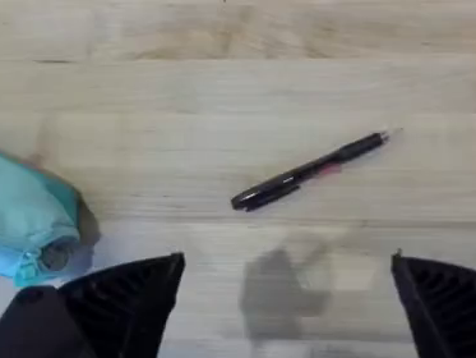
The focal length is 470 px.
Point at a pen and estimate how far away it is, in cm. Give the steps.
Location: (309, 171)
Endpoints: (234, 207), (390, 134)
Span in the image = √((390 - 234)² + (207 - 134)²) = 172 px
Actual span ≈ 13.5 cm
Distance from the camera = focal length · actual span / span in the image = 470 · 13.5 / 172 = 36.9 cm
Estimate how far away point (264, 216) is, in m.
0.375
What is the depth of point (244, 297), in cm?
37.2
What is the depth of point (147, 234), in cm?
38.3
